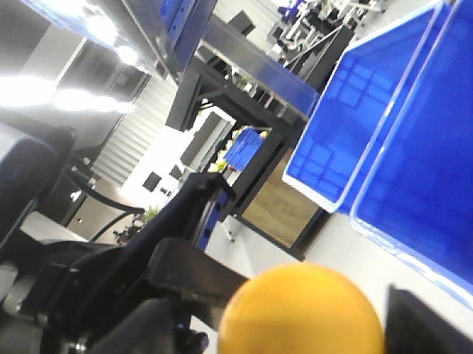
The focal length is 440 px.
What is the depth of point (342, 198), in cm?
61.2
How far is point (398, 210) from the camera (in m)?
0.56
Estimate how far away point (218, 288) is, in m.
0.16
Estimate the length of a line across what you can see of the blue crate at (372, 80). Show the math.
True span ≈ 31.4 cm
Edges: (312, 198), (403, 19)
Span in the image = sqrt((403 - 312)^2 + (198 - 19)^2) = 201 px
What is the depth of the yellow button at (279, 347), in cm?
9.9
